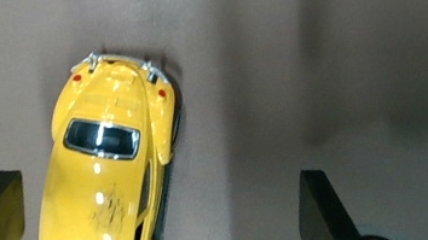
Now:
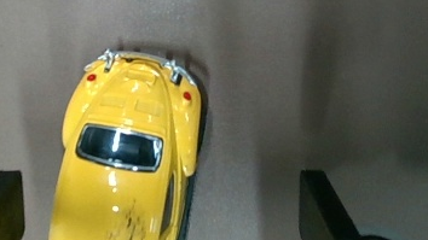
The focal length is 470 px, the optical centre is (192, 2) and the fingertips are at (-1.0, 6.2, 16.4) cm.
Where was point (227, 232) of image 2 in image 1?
[201, 214]
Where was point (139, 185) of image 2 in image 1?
[119, 171]
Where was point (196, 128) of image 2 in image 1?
[170, 121]
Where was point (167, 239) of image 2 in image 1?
[145, 219]
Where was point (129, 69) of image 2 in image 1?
[111, 70]
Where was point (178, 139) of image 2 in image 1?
[153, 131]
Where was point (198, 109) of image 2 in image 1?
[172, 104]
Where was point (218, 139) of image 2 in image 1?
[192, 130]
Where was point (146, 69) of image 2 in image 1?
[126, 70]
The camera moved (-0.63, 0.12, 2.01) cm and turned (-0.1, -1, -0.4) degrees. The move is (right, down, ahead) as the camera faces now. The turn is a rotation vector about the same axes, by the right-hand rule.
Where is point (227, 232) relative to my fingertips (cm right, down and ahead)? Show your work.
Same point in image 1: (201, 214)
Lens distortion: small
Corrected for the turn = (201, 214) rotated by (0.1, 1, 0.4) degrees = (208, 213)
Parallax in x = 208 - 227 = -19 px
Pixels from centre = 208 - 192 = 16 px
Depth = (focal length * move right - pixels from centre * move ahead) / parallax = (470 * (-0.63) - 16 * 2.01) / (-19) = (-296.1 - 32.16) / (-19) = -328.26 / (-19) = 17.3 cm
Right of the camera = (x - centre x) * depth / focal length = (227 - 192) * 17.3 / 470 = 1.3 cm
Down from the camera = (y - centre y) * depth / focal length = (232 - 2) * 17.3 / 470 = 8.5 cm
From the fingertips = (right, down, depth) - fingertips = (1.3, 8.5, 17.3) - (-1.0, 6.2, 16.4) = (2.3, 2.3, 0.9) cm
Between the fingers? no
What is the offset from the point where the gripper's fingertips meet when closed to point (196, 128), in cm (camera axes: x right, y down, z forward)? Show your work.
Same point in image 1: (170, 121)
Lens distortion: small
Corrected for the turn = (170, 121) rotated by (0.1, 1, 0.4) degrees = (177, 120)
Parallax in x = 177 - 196 = -19 px
Pixels from centre = 177 - 192 = -15 px
Depth = (focal length * move right - pixels from centre * move ahead) / parallax = (470 * (-0.63) - (-15) * 2.01) / (-19) = (-296.1 - (-30.15)) / (-19) = -265.95 / (-19) = 14.0 cm
Right of the camera = (x - centre x) * depth / focal length = (196 - 192) * 14.0 / 470 = 0.1 cm
Down from the camera = (y - centre y) * depth / focal length = (128 - 2) * 14.0 / 470 = 3.8 cm
From the fingertips = (right, down, depth) - fingertips = (0.1, 3.8, 14.0) - (-1.0, 6.2, 16.4) = (1.1, -2.4, -2.4) cm
Between the fingers? no
